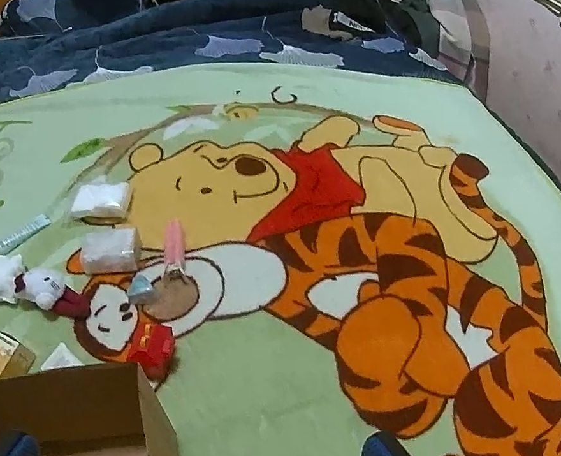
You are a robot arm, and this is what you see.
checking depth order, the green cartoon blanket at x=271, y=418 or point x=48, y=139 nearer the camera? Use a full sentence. Between point x=48, y=139 and the green cartoon blanket at x=271, y=418, the nearer to the camera turns out to be the green cartoon blanket at x=271, y=418.
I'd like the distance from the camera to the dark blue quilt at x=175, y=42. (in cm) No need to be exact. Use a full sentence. The range from the camera to the dark blue quilt at x=175, y=42 is 109 cm.
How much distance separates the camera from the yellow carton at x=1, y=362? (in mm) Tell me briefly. The depth of the yellow carton at x=1, y=362 is 347 mm.
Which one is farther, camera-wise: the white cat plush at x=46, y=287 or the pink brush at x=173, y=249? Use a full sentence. When the white cat plush at x=46, y=287 and the pink brush at x=173, y=249 are compared by camera distance, the farther is the pink brush.
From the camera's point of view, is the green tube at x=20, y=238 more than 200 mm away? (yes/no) yes
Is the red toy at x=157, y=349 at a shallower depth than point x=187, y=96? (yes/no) yes
